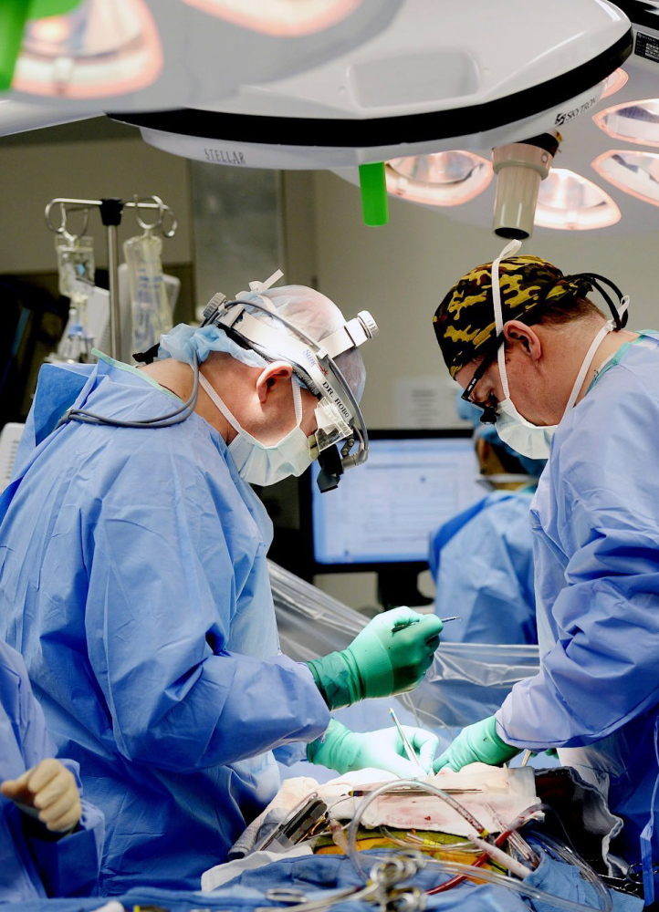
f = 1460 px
In camera coordinates, the computer monitor near column 391, row 501 has a depth of 10 feet.
